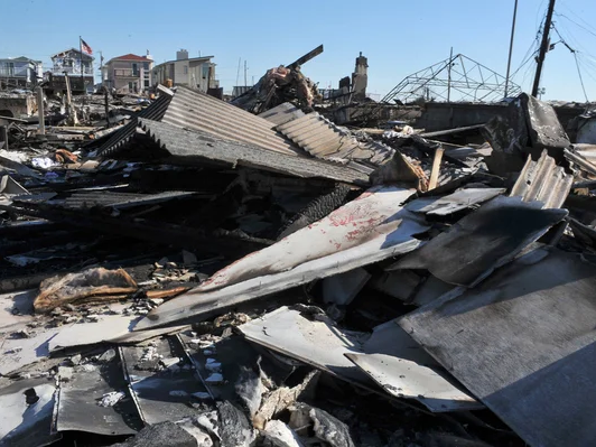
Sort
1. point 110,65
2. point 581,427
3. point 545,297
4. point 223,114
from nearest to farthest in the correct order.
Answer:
point 581,427 → point 545,297 → point 223,114 → point 110,65

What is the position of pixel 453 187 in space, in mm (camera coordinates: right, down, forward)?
(1448, -334, 4843)

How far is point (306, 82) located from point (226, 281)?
9.48 m

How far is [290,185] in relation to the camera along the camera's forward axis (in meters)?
5.36

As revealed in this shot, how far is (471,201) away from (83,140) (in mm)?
14012

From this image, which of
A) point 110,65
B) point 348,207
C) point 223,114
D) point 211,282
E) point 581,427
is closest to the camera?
point 581,427

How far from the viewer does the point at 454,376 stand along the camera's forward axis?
2.79 meters

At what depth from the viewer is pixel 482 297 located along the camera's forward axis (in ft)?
10.7

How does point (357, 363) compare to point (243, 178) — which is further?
point (243, 178)

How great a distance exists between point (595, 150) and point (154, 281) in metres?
7.34

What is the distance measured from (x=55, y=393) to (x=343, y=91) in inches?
788

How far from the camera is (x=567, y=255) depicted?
11.2 feet

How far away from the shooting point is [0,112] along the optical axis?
1859cm

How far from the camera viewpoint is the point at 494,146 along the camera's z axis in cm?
677

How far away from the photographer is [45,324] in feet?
12.4

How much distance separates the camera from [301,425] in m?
2.63

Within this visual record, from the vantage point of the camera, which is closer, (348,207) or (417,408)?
(417,408)

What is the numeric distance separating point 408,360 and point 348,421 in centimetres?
49

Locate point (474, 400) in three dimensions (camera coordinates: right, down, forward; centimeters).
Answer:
(90, 90, 263)

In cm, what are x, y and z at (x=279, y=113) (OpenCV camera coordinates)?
(-28, -169, 807)

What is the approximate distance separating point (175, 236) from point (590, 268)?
3524mm

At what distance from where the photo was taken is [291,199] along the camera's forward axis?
5.41m

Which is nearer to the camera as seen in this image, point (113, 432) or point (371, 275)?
point (113, 432)
